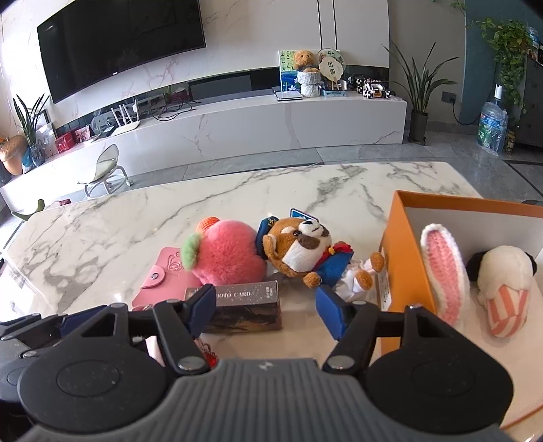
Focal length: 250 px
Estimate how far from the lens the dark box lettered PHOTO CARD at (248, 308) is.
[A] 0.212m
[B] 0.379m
A
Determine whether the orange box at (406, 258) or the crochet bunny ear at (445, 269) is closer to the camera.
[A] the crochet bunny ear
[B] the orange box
A
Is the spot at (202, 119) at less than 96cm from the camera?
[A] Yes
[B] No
B
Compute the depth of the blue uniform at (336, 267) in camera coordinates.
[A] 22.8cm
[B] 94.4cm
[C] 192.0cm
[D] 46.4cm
A
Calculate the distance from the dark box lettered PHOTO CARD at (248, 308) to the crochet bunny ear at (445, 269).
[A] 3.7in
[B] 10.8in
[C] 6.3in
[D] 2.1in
C
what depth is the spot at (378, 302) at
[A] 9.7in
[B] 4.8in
A
